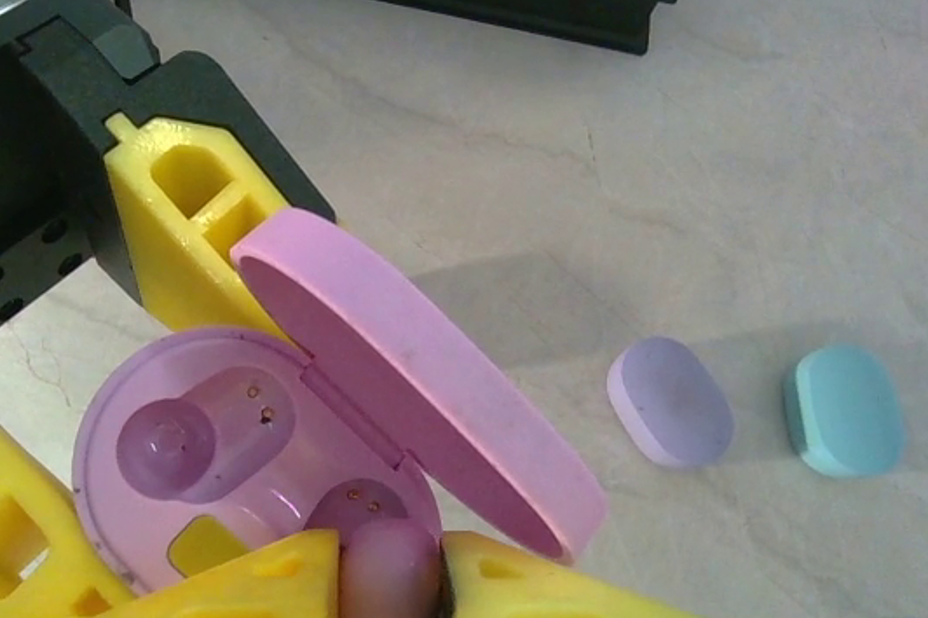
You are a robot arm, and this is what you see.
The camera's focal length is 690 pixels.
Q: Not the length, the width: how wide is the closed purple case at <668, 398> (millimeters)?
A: Approx. 43 mm.
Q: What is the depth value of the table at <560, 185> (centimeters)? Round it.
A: Approx. 36 cm.
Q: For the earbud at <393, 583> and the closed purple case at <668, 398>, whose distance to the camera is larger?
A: The closed purple case.
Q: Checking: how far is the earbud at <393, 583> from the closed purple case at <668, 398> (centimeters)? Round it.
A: Approx. 25 cm.
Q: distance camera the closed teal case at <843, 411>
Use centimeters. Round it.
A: Approx. 30 cm.
